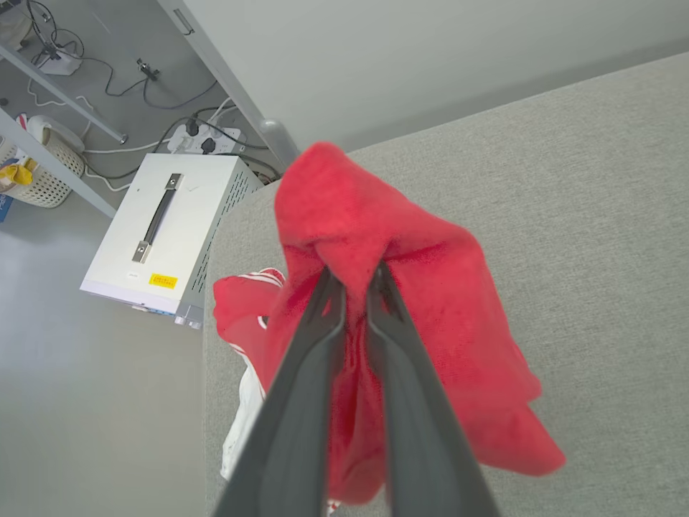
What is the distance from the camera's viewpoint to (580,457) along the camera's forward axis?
0.219 m

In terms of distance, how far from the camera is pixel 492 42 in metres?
0.459

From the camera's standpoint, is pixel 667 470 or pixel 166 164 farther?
pixel 166 164

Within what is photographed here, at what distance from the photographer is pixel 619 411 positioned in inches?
8.68

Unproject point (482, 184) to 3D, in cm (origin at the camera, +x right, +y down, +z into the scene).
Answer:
(12.1, -6.5, 30.3)

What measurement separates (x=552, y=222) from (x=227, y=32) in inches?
16.79

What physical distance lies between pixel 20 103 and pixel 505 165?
1764 mm

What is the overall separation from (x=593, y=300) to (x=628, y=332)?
2.9cm

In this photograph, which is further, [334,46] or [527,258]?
[334,46]

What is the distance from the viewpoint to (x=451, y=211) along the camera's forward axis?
301 mm

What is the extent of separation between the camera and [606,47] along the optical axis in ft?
1.543

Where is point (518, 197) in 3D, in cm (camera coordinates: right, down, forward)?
(14.5, -5.1, 28.9)

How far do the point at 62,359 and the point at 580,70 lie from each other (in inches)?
46.62

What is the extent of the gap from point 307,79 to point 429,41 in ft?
0.573

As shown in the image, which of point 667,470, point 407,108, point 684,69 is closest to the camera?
point 667,470

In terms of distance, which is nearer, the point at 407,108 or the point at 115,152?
the point at 407,108

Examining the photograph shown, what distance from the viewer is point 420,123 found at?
1.939 feet

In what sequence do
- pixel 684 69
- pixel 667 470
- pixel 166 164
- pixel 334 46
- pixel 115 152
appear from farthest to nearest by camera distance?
pixel 115 152 > pixel 166 164 > pixel 334 46 > pixel 684 69 > pixel 667 470

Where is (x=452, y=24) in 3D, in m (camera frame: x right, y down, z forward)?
(0.139, -0.301, 0.433)

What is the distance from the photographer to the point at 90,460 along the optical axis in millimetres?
700

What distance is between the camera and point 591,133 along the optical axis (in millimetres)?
295

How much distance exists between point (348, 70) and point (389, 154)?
0.684ft

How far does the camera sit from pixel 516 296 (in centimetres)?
26.1
